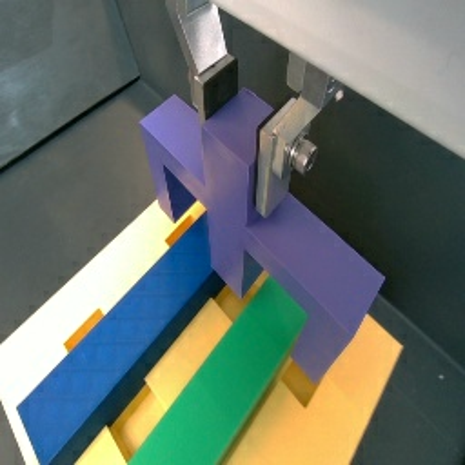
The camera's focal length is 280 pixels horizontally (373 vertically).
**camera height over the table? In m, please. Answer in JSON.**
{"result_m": 0.270}

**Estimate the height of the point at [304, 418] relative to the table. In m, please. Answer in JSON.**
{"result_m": 0.053}

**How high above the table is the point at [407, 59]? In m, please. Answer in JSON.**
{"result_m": 0.237}

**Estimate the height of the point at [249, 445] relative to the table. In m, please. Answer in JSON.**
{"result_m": 0.053}

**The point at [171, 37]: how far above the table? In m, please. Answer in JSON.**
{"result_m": 0.086}

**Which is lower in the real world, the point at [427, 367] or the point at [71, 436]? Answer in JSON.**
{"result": "point at [427, 367]"}

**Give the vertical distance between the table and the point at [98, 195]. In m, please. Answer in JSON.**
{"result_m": 0.000}

